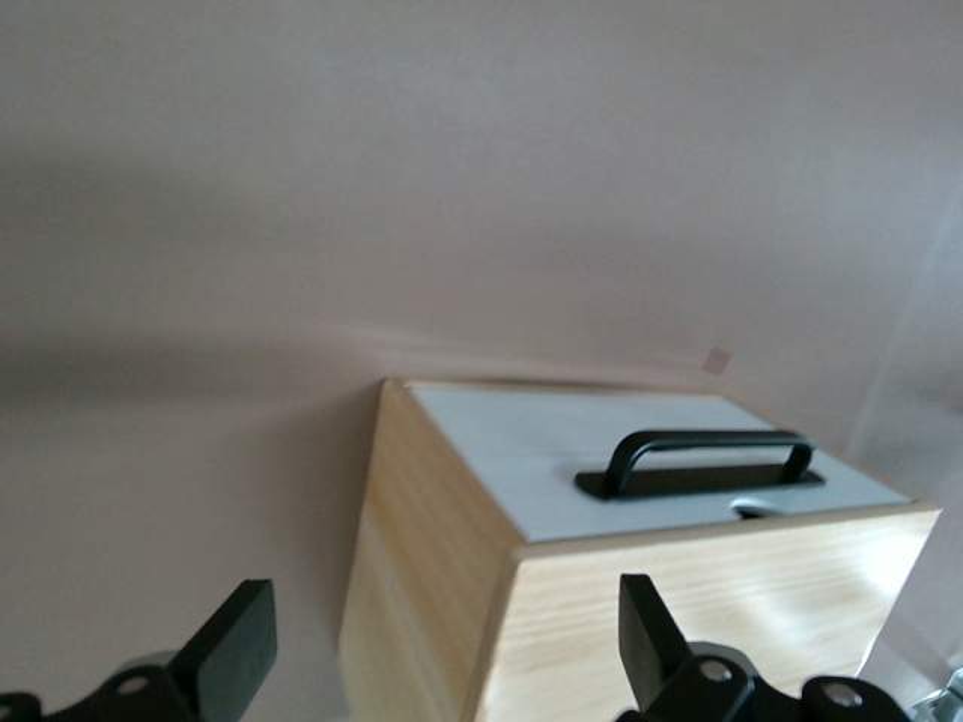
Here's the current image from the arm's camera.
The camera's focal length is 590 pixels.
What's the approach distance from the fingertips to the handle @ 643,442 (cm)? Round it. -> about 15 cm
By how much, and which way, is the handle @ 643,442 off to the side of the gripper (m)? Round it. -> right: 0.09 m
